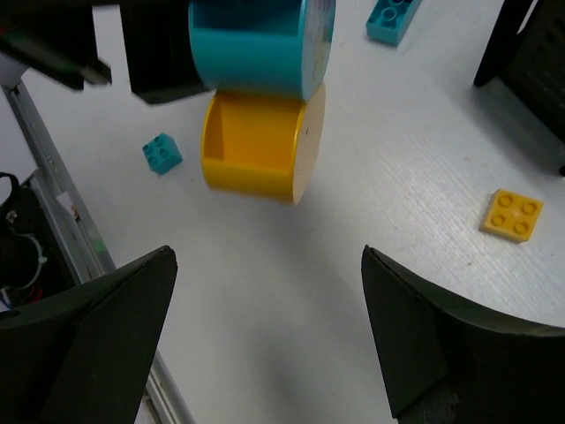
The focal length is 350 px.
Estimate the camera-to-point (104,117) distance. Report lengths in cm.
43.6 cm.

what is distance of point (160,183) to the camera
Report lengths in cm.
39.2 cm.

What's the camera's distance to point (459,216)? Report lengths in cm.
28.9 cm.

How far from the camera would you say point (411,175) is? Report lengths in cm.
30.6 cm.

